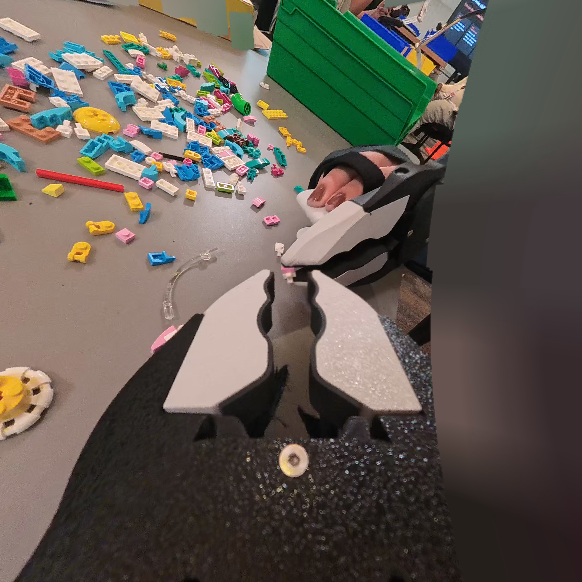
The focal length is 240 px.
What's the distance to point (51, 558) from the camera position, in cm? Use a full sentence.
In camera coordinates, point (51, 558) has a depth of 4.1 centimetres.
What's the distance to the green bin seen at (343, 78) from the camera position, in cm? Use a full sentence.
In camera coordinates, the green bin seen at (343, 78) has a depth of 41.2 centimetres.
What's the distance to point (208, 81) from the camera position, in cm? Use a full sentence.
In camera coordinates, point (208, 81) has a depth of 34.8 centimetres.
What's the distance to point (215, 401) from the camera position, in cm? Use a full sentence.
In camera coordinates, point (215, 401) has a depth of 6.4 centimetres.
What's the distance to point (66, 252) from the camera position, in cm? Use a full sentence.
In camera coordinates, point (66, 252) has a depth of 14.7 centimetres.
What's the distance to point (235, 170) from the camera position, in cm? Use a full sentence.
In camera coordinates, point (235, 170) has a depth of 25.8 centimetres.
